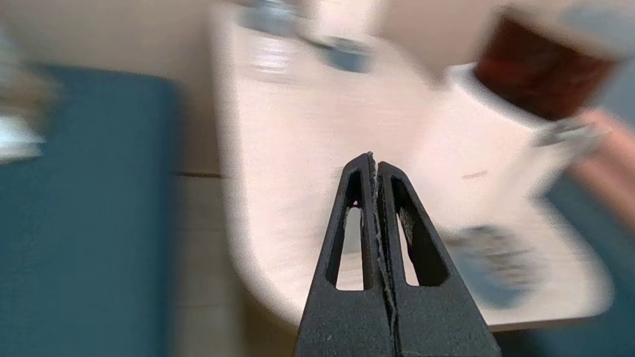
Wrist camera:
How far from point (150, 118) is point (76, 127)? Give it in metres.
0.198
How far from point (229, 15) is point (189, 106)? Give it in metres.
0.453
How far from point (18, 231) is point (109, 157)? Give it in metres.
0.296
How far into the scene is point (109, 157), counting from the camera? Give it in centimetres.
106.0
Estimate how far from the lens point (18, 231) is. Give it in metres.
0.821
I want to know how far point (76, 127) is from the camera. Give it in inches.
44.1
